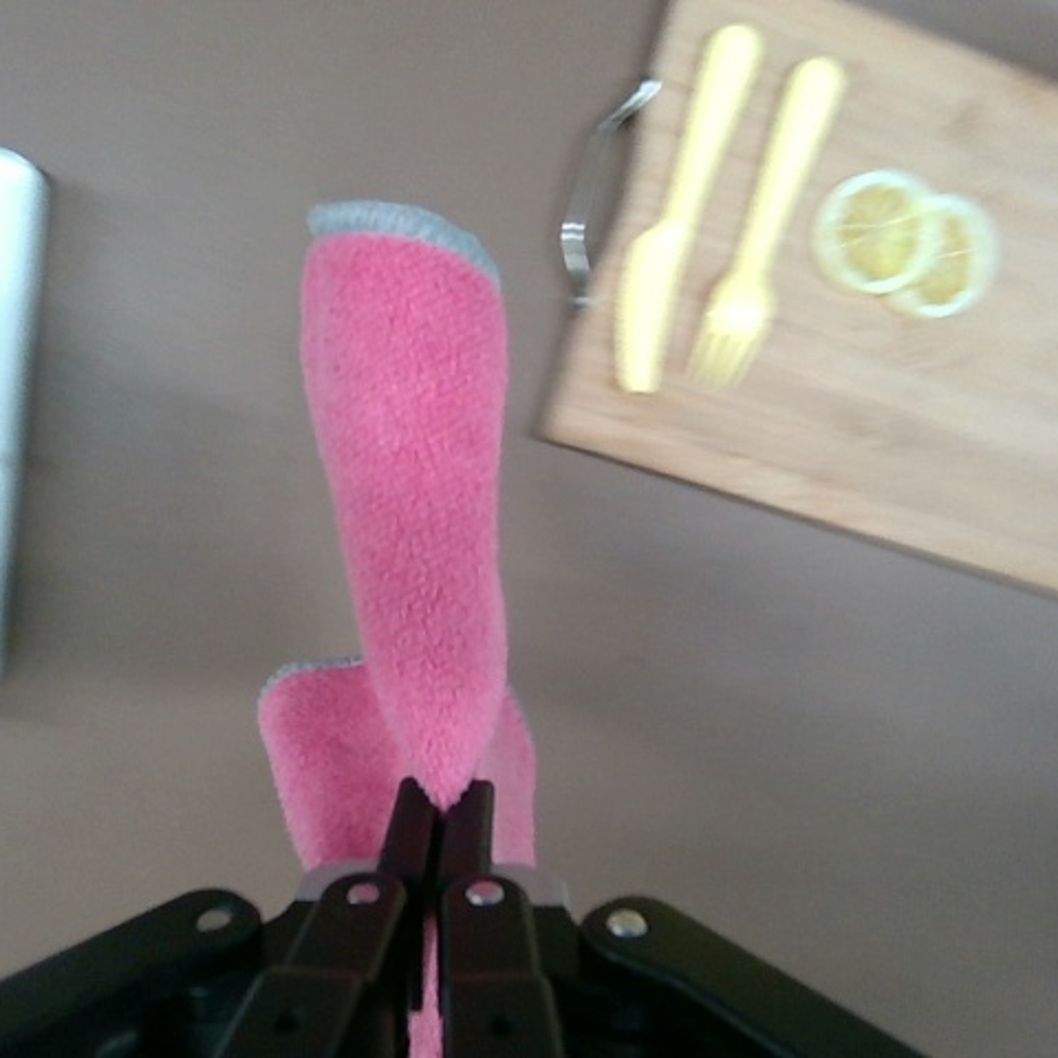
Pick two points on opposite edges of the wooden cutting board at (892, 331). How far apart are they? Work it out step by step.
True size ~ 24.3 cm
Opposite edges: (833, 526), (978, 54)
Size in pixels = sqrt((978 - 833)**2 + (526 - 54)**2) = 494 px
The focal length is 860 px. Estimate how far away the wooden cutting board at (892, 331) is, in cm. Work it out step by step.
Depth = focal length * true size / size in pixels = 860 * 24.3 / 494 = 42.3 cm
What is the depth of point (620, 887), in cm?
45.9
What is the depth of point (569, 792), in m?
0.449
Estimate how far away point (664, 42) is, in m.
0.400
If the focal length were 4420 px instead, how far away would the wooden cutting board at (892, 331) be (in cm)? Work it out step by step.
Depth = focal length * true size / size in pixels = 4420 * 24.3 / 494 = 217.4 cm
